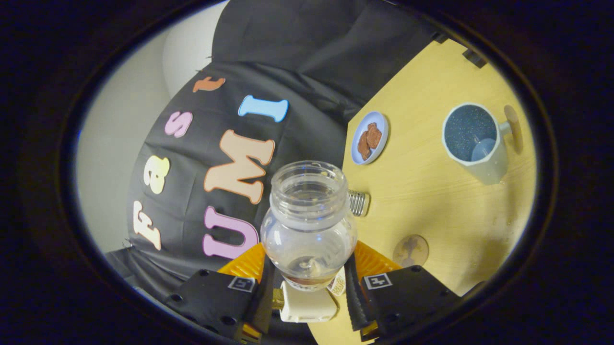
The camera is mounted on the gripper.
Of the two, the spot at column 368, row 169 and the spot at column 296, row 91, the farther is the spot at column 296, row 91.
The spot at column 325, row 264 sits 8.6 cm from the camera.
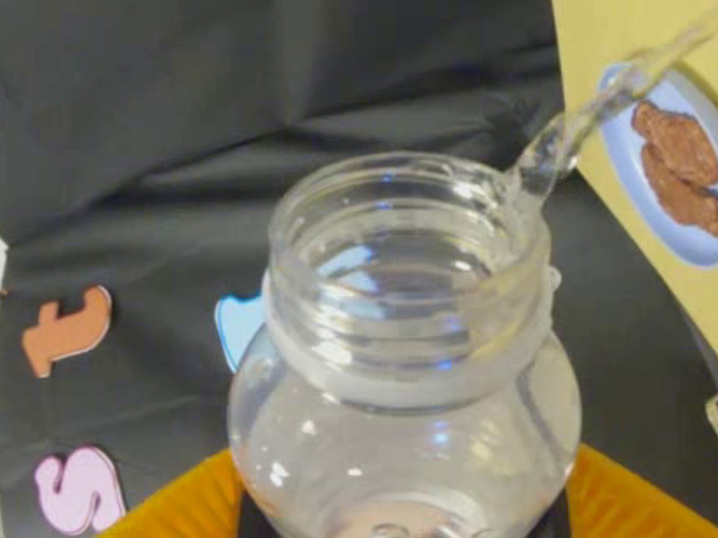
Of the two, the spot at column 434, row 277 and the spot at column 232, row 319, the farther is the spot at column 232, row 319.
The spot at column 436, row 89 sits 98.9 cm from the camera.
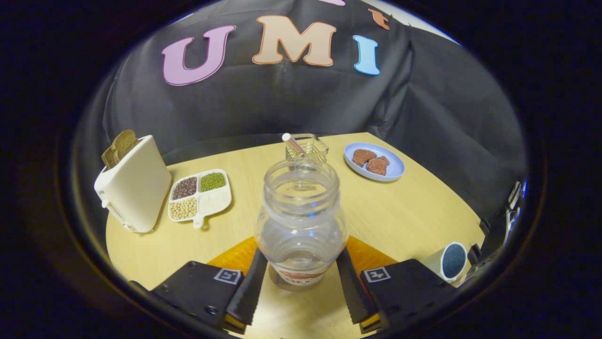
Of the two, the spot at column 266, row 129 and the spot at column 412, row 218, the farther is the spot at column 266, row 129.
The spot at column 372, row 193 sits 32.2 cm from the camera.
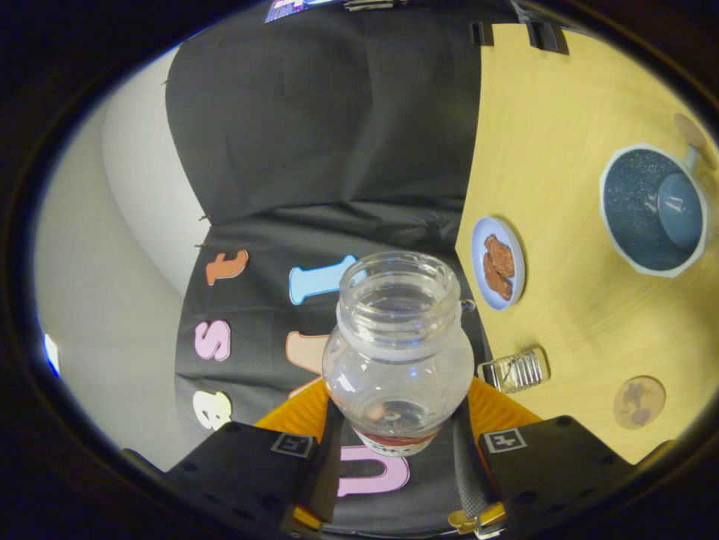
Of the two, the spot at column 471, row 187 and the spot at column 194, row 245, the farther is the spot at column 194, row 245.
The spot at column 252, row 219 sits 122.7 cm from the camera.
